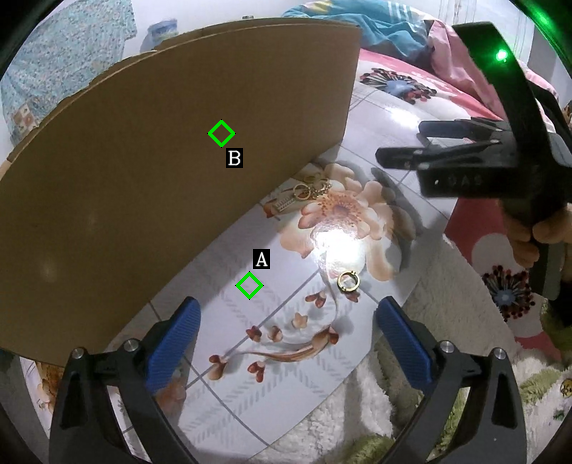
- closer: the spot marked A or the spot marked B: the spot marked B
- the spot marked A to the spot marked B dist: 0.082 meters
